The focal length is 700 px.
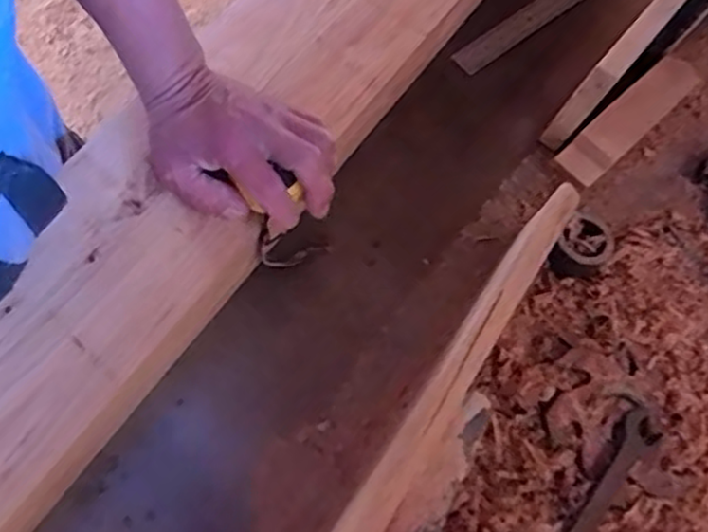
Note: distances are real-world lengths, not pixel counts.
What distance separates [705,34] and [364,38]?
1.357 ft

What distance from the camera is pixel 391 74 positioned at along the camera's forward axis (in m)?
0.598

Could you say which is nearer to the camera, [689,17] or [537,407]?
[537,407]

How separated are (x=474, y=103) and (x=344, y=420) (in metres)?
0.327

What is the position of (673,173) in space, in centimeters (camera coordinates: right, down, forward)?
(29.4, -9.0, 68.5)

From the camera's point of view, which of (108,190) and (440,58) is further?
(440,58)

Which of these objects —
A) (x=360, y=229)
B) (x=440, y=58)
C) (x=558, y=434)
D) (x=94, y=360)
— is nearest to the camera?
(x=94, y=360)

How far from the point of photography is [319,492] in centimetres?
54.0

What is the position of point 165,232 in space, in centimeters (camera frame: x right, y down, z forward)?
(-14.3, -2.5, 51.4)

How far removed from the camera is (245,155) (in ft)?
1.592

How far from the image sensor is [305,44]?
596mm

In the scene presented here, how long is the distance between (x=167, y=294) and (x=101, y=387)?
7.7 cm

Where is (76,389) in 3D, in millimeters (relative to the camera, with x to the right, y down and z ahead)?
(-189, 83, 470)

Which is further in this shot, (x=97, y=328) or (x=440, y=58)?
(x=440, y=58)

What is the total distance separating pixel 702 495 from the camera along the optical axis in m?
0.572

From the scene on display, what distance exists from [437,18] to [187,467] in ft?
1.404

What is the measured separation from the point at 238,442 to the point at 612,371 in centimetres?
29.1

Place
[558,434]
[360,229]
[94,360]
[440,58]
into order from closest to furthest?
1. [94,360]
2. [558,434]
3. [360,229]
4. [440,58]

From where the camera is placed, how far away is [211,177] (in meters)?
0.500

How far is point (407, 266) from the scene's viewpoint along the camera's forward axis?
612mm

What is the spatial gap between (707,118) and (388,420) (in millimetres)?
449

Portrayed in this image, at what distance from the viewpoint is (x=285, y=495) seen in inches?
21.26

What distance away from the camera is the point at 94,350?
479mm
